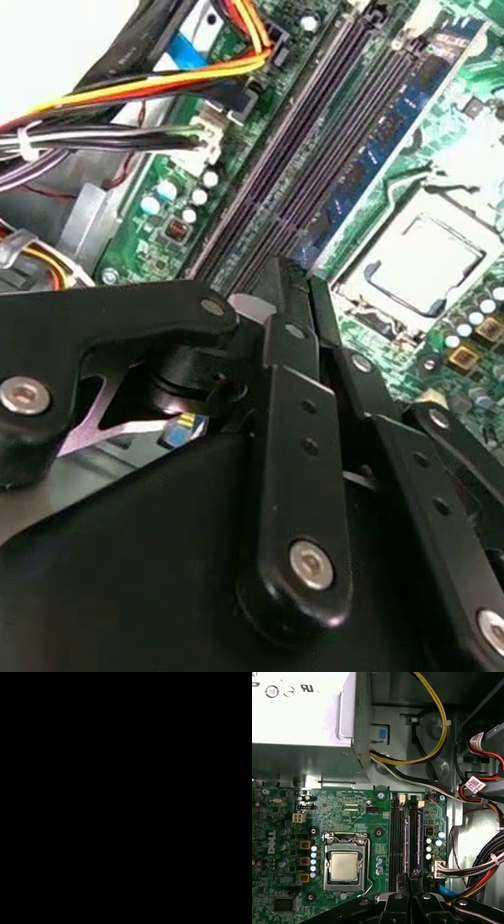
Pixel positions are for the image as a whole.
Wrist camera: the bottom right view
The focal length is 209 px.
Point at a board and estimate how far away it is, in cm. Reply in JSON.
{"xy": [349, 810], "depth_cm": 24.2}
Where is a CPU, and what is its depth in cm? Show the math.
Location: (345, 866)
Endpoints: (343, 851), (343, 881)
Size in pixels = 881 - 851 = 30 px
Actual size: about 3.4 cm
Distance from the camera = focal length * actual size / size in pixels = 209 * 3.4 / 30 = 23.7 cm
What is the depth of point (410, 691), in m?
0.23
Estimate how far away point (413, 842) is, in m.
0.24
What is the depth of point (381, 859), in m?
0.24
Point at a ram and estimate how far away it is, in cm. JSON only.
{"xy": [407, 840], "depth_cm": 23.8}
